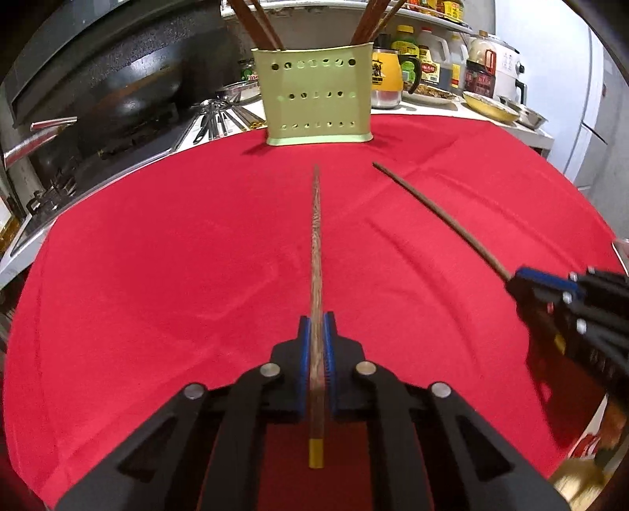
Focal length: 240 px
* **the pale green perforated utensil holder located at (319, 98)/the red cloth located at (157, 275) closer to camera:** the red cloth
* **the spot at pixel (409, 260) z distance from camera:** 158 millimetres
* **far object the spot at pixel (497, 167) vs the spot at pixel (503, 240):** the spot at pixel (497, 167)
* **the spot at pixel (348, 215) vs the spot at pixel (387, 85) farther:** the spot at pixel (387, 85)
